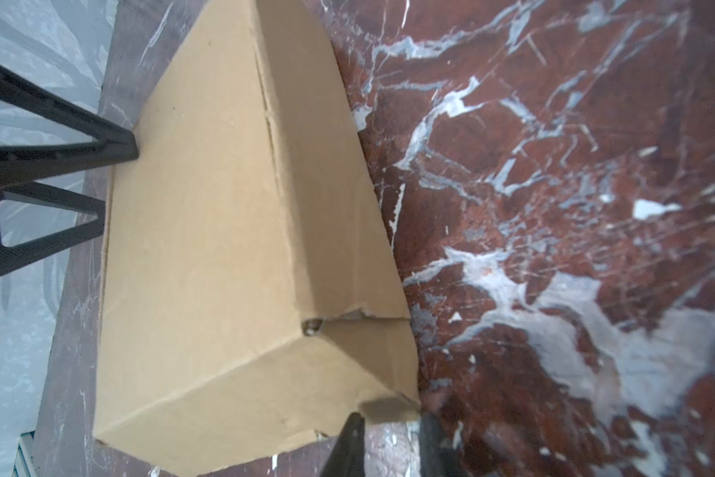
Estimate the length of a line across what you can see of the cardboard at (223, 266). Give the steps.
True size ≈ 18.9 cm
Edges: (170, 64), (273, 454)
Size in pixels = √((273 − 170)² + (454 − 64)²) = 403 px
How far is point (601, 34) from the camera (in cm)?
9.0
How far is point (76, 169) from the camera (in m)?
0.141
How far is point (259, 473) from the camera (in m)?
0.147
